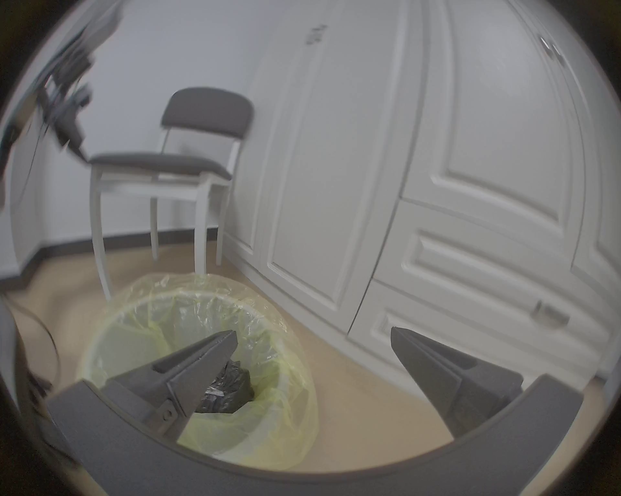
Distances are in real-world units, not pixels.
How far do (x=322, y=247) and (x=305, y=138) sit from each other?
1.039 feet

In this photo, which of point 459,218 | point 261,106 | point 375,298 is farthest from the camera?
point 261,106

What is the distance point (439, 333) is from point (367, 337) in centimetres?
17.2

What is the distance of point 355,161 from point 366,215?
0.13 m

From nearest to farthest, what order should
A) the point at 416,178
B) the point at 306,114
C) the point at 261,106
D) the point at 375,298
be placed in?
the point at 416,178 → the point at 375,298 → the point at 306,114 → the point at 261,106

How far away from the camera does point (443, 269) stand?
0.857 feet

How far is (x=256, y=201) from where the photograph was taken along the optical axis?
1.973 ft

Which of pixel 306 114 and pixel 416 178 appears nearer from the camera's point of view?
pixel 416 178

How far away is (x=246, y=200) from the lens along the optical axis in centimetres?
64.3

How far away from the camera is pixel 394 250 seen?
0.32 m

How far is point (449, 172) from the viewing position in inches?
9.32

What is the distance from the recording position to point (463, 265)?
0.775 feet

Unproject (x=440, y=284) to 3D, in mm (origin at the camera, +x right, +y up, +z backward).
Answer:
(247, -69, -266)

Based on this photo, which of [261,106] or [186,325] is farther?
[261,106]

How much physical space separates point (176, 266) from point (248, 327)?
688 millimetres

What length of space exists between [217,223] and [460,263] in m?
1.12

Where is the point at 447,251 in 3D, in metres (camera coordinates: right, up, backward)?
(0.249, -0.006, -0.254)

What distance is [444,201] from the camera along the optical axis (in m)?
0.25

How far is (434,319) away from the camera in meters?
0.28

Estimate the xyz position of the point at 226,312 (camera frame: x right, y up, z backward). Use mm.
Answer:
(-123, -93, -219)

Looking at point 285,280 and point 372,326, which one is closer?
point 372,326

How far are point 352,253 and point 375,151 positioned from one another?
0.777ft

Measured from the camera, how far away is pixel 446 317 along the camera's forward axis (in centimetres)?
26.1
